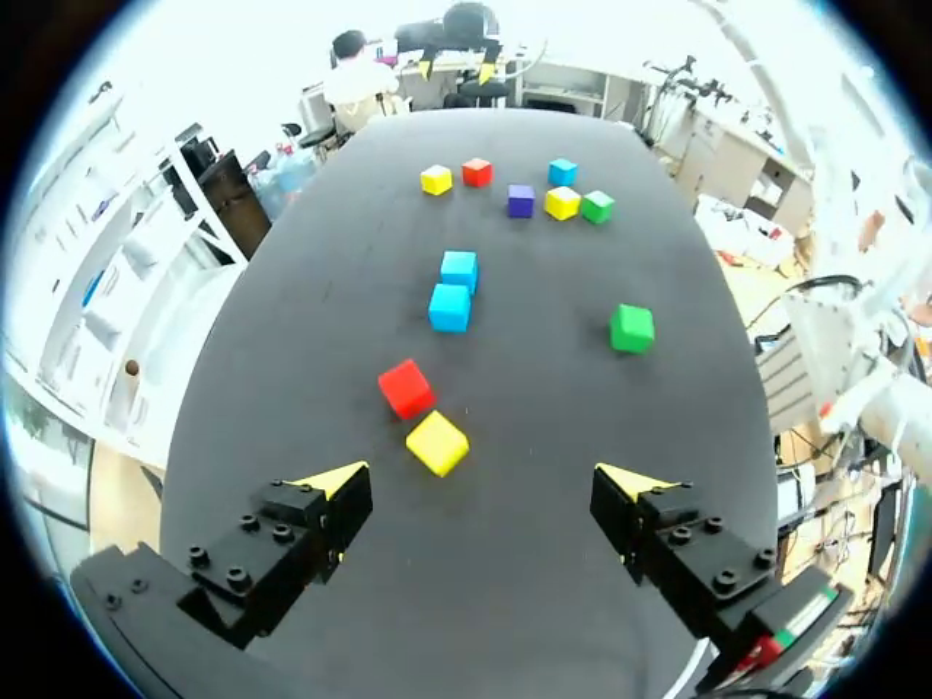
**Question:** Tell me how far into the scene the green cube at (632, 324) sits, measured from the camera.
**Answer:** 24.4 cm

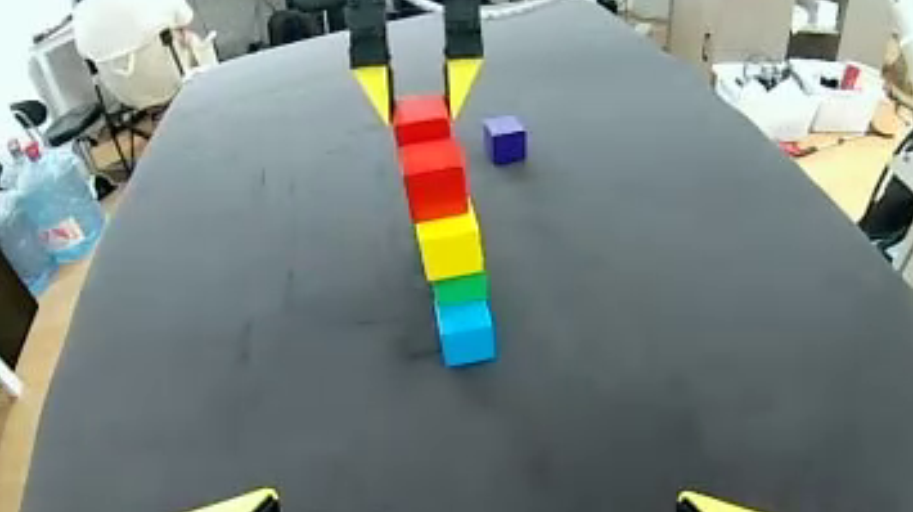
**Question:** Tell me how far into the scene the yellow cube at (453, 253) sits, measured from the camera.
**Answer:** 27.7 cm

